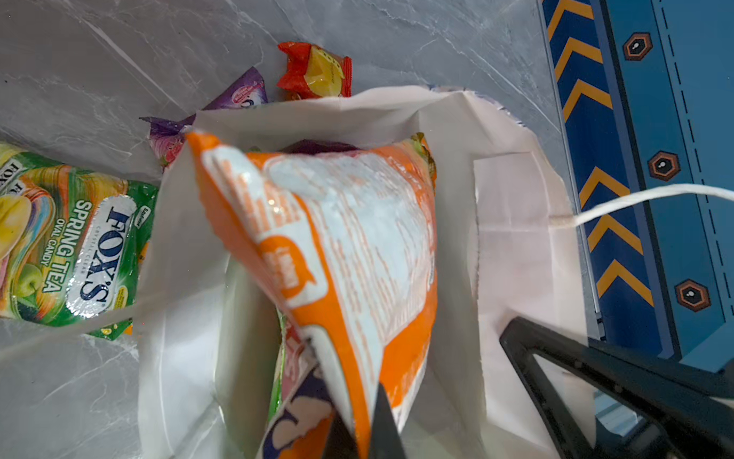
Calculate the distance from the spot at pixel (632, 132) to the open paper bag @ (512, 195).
Approx. 62.2 cm

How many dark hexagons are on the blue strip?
Three

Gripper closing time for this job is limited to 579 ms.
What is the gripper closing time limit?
579 ms

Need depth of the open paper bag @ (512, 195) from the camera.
Approx. 17.0 cm

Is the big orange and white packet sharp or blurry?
Slightly blurry

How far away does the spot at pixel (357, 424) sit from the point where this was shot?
Approx. 7.7 cm

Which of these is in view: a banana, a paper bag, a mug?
Bag

